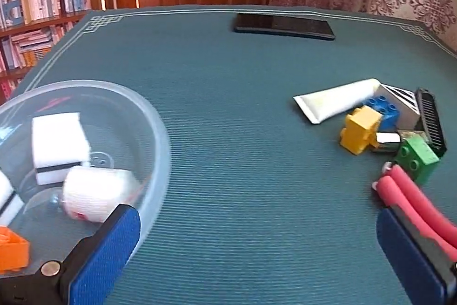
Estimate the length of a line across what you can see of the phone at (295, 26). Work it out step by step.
True size ≈ 16.7 cm
Endpoints: (233, 21), (332, 30)
Size in pixels = √((332 − 233)² + (30 − 21)²) = 99 px
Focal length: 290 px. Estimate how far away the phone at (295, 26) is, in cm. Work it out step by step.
Distance = focal length × true size / size in pixels = 290 × 16.7 / 99 = 48.9 cm
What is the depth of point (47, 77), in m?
0.318
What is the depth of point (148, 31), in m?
0.432
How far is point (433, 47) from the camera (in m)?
0.487
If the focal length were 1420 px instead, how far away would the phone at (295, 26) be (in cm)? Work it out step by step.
Distance = focal length × true size / size in pixels = 1420 × 16.7 / 99 = 239.5 cm
